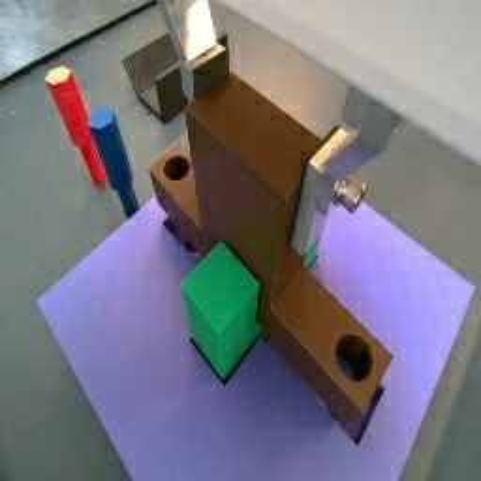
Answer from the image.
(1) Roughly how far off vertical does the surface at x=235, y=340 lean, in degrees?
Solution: 1°
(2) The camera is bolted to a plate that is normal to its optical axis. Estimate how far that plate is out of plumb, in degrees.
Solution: 53°
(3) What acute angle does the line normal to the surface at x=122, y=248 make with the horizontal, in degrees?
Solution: 89°
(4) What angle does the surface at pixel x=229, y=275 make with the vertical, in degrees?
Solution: 85°
